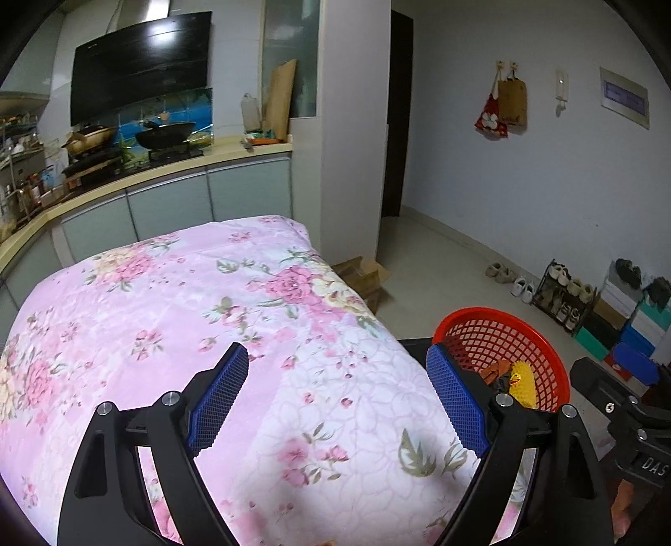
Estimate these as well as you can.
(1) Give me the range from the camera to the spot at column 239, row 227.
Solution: 489 millimeters
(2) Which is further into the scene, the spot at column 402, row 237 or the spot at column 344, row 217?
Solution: The spot at column 402, row 237
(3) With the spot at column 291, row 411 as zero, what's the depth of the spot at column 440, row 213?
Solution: 1931 millimeters
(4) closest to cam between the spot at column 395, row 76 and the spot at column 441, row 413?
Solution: The spot at column 441, row 413
